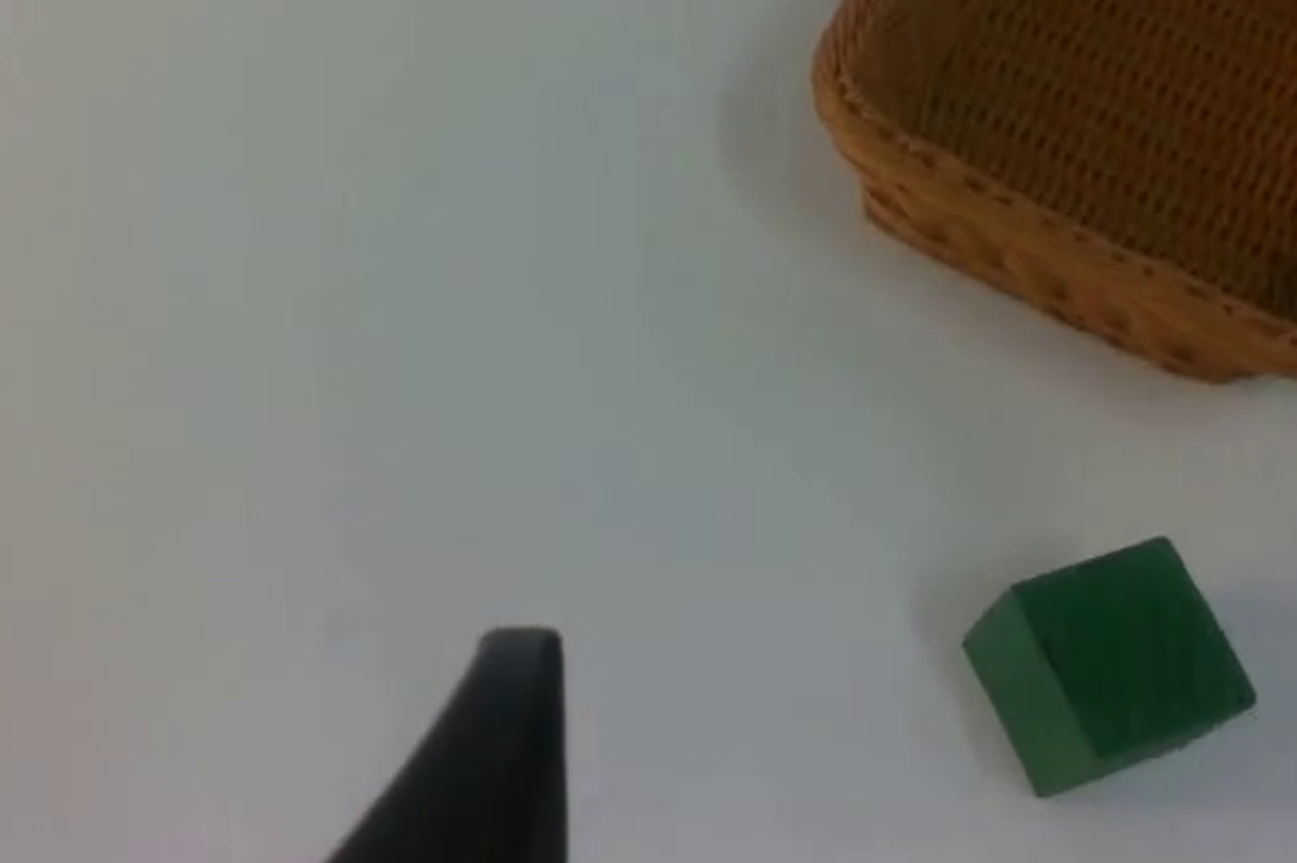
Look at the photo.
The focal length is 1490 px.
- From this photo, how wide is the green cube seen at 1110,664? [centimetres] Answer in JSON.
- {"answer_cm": 6.5}
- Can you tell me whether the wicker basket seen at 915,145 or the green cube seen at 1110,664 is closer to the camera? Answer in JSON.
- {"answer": "green cube"}
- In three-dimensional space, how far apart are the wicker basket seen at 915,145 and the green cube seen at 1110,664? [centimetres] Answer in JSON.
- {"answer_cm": 15.6}
